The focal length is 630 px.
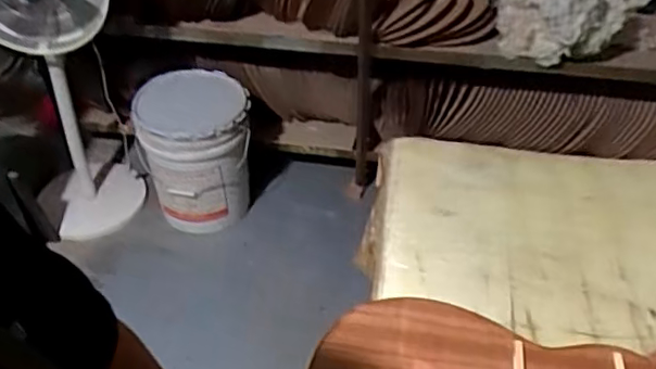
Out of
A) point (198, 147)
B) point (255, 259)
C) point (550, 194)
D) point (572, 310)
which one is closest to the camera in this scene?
point (572, 310)

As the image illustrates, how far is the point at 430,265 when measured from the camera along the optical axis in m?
0.716

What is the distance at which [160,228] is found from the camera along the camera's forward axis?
1960 millimetres

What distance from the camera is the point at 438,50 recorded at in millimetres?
1607

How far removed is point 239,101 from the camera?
1760 millimetres

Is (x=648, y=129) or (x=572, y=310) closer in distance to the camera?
(x=572, y=310)

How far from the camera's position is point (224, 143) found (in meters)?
1.687

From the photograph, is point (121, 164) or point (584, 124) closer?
point (584, 124)

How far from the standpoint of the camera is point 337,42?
1722 mm

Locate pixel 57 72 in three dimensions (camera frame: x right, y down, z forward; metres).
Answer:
(-0.754, -0.313, 1.741)

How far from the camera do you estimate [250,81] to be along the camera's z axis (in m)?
2.093

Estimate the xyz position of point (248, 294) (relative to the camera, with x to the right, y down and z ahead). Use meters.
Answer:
(-0.231, 0.319, 1.808)

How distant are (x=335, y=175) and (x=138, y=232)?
2.151ft

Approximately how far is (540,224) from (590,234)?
0.058 metres

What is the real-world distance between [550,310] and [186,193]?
128.7 cm

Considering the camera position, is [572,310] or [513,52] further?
[513,52]

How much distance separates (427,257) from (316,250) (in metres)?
1.166

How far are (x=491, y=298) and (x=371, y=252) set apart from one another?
155 mm

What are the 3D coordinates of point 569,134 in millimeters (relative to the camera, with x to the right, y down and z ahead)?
(680, -142, 1760)

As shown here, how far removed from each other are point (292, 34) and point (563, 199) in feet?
4.177

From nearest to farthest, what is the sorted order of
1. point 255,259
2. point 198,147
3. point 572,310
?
point 572,310 < point 198,147 < point 255,259

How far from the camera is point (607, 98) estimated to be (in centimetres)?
162.0

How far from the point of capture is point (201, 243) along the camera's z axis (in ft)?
6.209
